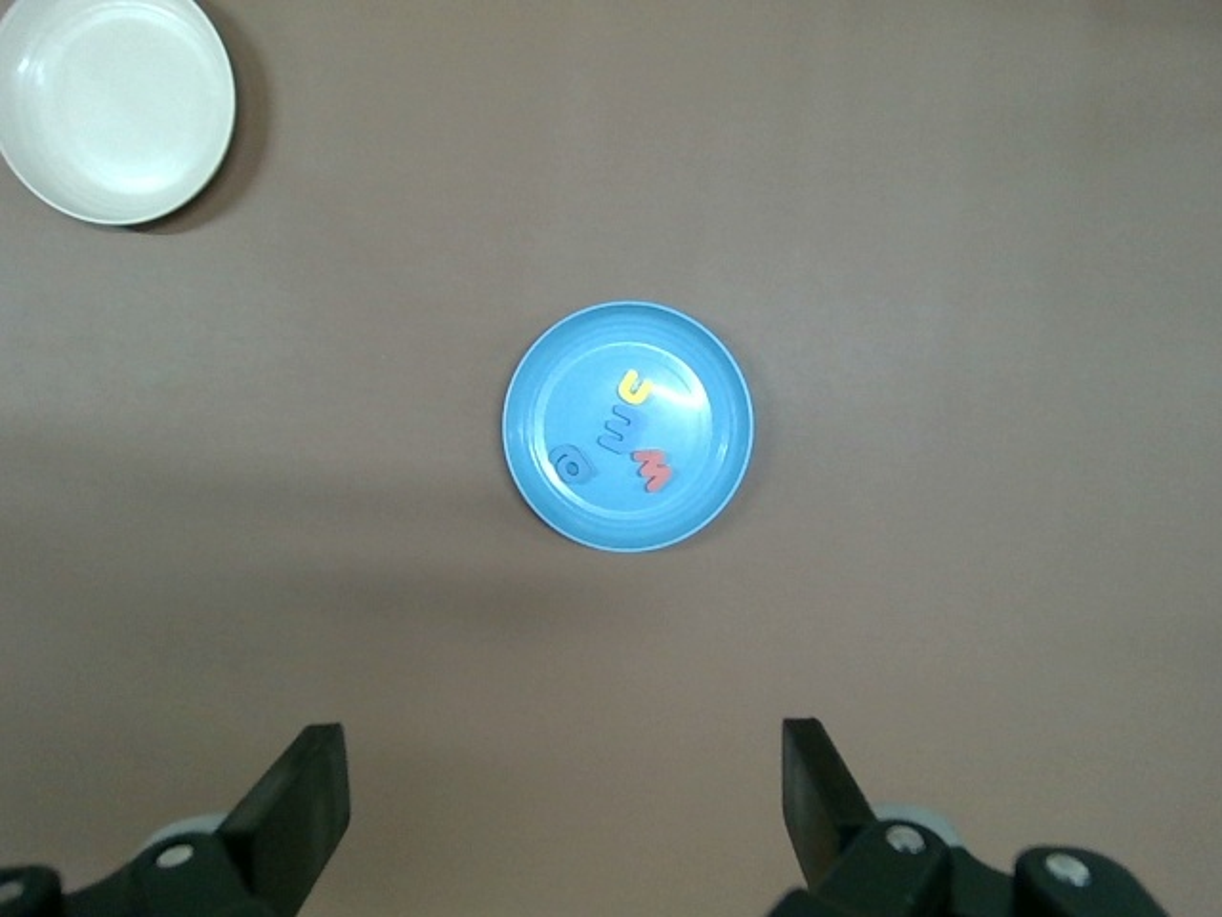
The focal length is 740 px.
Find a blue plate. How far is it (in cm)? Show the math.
Position in the image: (573, 383)
Endpoints: (503, 426), (753, 426)
Apparent size = 753 − 503 = 250 px
Real size ≈ 19.7 cm
Depth = focal length × real size / apparent size = 740 × 19.7 / 250 = 58.3 cm
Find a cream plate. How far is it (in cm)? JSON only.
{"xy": [115, 106], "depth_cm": 59.2}
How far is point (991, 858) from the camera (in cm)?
61.8
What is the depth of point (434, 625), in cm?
62.3
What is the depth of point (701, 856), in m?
0.627
